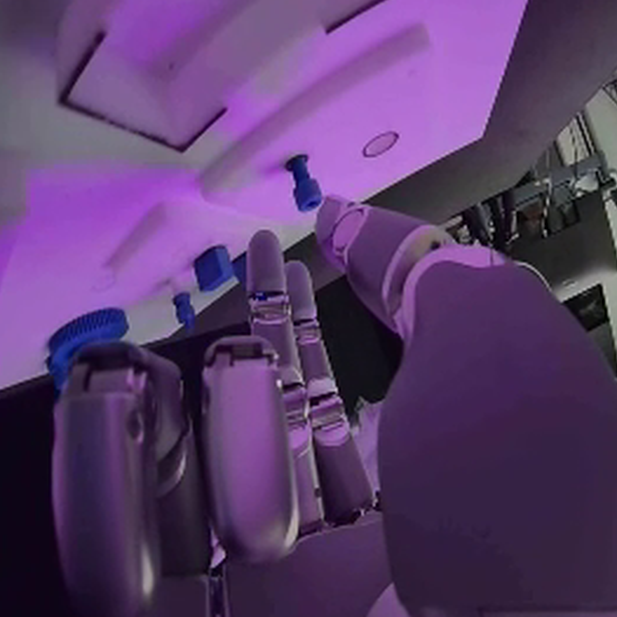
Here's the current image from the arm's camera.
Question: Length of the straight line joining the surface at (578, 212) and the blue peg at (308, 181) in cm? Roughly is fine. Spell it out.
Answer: one hundred fifty-five centimetres

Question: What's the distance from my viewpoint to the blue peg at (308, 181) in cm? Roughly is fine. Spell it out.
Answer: fourteen centimetres

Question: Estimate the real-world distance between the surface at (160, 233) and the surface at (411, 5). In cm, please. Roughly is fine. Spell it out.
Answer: fourteen centimetres

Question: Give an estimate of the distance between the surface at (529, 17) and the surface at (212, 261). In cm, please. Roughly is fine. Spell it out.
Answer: twenty-one centimetres

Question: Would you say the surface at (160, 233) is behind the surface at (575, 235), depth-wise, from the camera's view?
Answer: nope

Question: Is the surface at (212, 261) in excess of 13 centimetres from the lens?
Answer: yep

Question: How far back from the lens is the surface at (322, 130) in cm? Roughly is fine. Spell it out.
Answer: thirteen centimetres

